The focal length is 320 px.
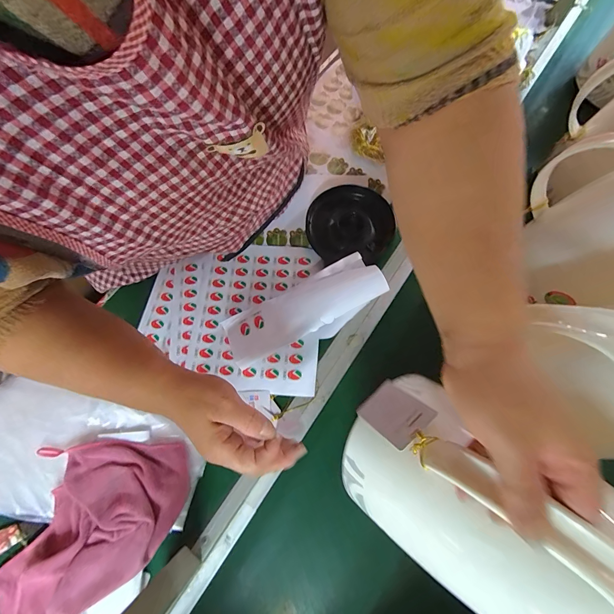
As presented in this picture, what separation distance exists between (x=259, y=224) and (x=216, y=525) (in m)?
0.391

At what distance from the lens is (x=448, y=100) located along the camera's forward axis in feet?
0.716

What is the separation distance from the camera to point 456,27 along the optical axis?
19.9 cm

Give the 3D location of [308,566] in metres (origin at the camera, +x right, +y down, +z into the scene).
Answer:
(0.002, 0.330, 0.408)

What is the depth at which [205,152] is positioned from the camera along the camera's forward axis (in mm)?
255

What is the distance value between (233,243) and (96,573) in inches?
16.55

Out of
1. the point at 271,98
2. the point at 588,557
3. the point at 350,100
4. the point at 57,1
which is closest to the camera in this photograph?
the point at 57,1

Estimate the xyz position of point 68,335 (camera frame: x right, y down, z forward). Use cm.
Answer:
(-22.2, 2.7, 29.8)

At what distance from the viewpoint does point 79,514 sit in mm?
394

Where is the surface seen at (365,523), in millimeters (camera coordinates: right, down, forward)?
(77, 285, 423)

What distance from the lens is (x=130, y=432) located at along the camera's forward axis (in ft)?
1.402

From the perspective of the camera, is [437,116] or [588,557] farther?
[437,116]

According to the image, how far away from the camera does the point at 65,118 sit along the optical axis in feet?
0.606

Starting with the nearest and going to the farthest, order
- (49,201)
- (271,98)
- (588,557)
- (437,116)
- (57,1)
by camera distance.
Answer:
(57,1)
(588,557)
(49,201)
(437,116)
(271,98)

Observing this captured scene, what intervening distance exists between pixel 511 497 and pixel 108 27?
1.053ft

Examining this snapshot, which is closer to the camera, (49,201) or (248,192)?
(49,201)

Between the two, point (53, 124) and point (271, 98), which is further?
point (271, 98)

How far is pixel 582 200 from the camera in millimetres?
434

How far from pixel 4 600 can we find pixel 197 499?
0.237m

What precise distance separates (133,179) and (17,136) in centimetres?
6.4

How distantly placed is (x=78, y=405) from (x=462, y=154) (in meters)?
0.533

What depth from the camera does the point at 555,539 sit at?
173 mm

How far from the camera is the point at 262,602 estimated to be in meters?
0.391
